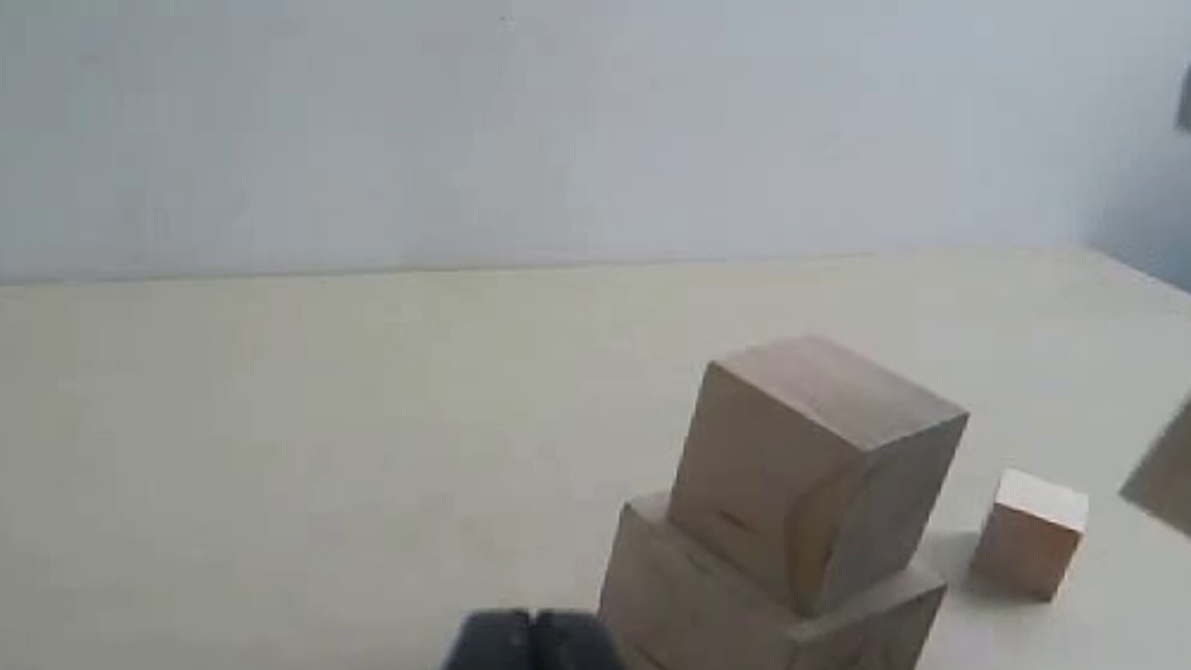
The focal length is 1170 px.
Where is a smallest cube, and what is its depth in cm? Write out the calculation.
Position in the image: (1037, 525)
Endpoints: (1012, 587), (1051, 484)
Size in pixels = √((1051 − 1012)² + (587 − 484)²) = 110 px
Real size ≈ 5.1 cm
Distance from the camera = focal length × real size / size in pixels = 1170 × 5.1 / 110 = 54.2 cm
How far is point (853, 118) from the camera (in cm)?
89.7
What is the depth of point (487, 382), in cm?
65.0
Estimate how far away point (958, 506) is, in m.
0.602
